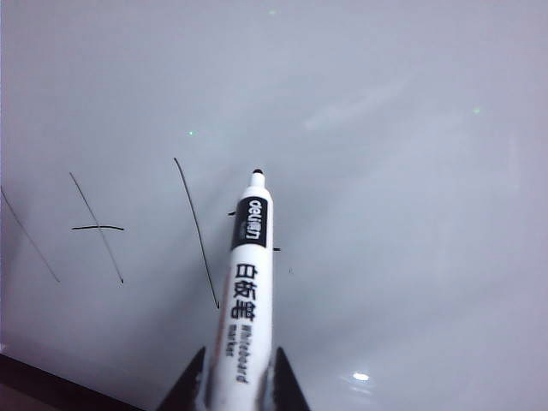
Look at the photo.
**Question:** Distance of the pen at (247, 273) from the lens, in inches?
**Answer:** approx. 5 in

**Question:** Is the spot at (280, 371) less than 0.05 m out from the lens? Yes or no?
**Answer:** no

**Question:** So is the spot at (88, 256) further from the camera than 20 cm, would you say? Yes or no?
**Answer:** yes

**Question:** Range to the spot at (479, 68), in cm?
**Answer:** approx. 14 cm

